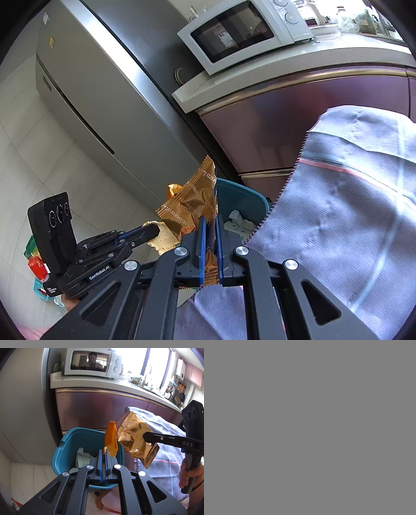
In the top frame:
Estimate the distance between the camera and pixel (235, 167). I need it in cm. Tell me briefly.
Answer:
Pixel (235, 167) has a depth from the camera of 67 cm.
Estimate the distance between the camera and the gold snack wrapper @ (190, 207). I need it in cm. Answer in a sentence.
Answer:
The distance between the lens and the gold snack wrapper @ (190, 207) is 14 cm.
Could you work out the distance between the gold snack wrapper @ (190, 207) and pixel (198, 52), in cm? Answer in a sentence.
Answer:
As the crow flies, the gold snack wrapper @ (190, 207) to pixel (198, 52) is 64 cm.
I need to know which is nearer the camera, pixel (302, 64) or pixel (250, 71). Answer in a sentence.
Answer:
Of pixel (302, 64) and pixel (250, 71), the shallower in depth is pixel (302, 64).
Quick one: depth of pixel (179, 142), in cm? Tell me briefly.
Answer:
The depth of pixel (179, 142) is 52 cm.
